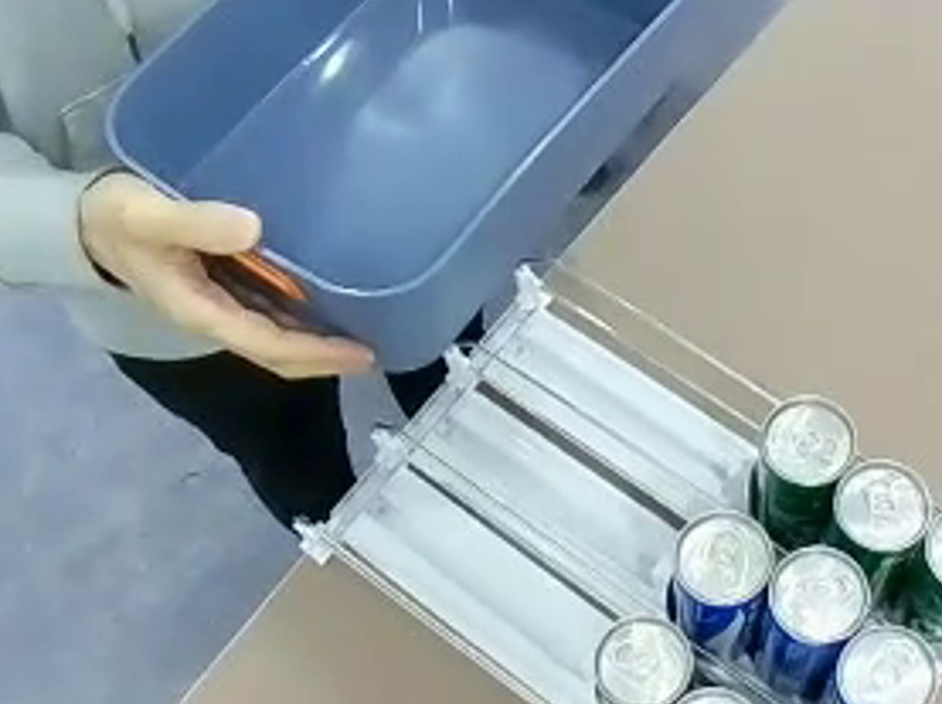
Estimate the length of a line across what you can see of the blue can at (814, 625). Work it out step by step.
Actual span ≈ 4.5 cm
Endpoints: (769, 599), (846, 643)
Span in the image = √((846 - 769)² + (643 - 599)²) = 89 px
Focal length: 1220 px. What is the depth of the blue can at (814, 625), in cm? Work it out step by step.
Distance from the camera = focal length × actual span / span in the image = 1220 × 4.5 / 89 = 61.7 cm
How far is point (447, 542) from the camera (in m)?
0.784
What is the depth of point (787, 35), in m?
0.909
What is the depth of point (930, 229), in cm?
83.3
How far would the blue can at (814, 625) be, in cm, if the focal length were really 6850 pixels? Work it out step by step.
Distance from the camera = focal length × actual span / span in the image = 6850 × 4.5 / 89 = 346.3 cm
